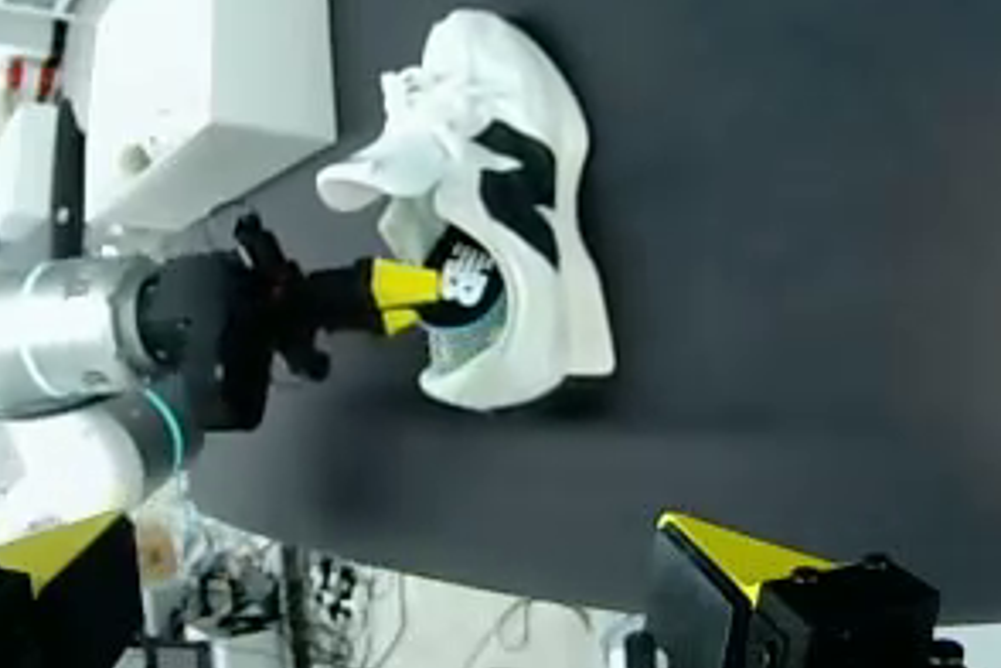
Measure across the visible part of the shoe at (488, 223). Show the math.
True span: about 23.1 cm
Edge pixels: (408, 70), (570, 378)
Span in pixels = sqrt((570 - 408)^2 + (378 - 70)^2) = 348 px
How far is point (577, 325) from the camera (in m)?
0.445
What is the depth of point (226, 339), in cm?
41.1
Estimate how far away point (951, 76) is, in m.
0.289
